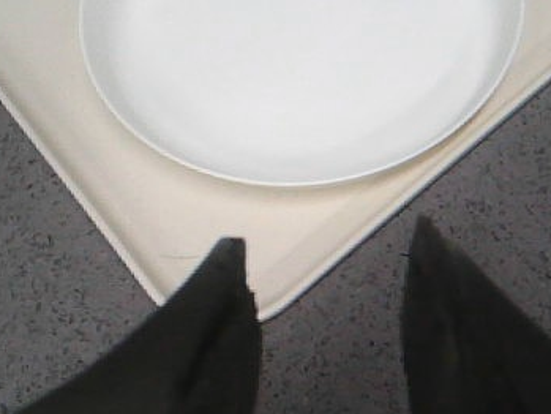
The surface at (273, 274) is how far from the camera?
11.2 inches
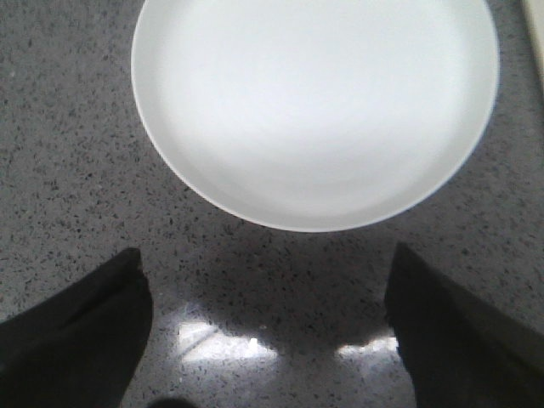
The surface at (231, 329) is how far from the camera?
8.3 inches
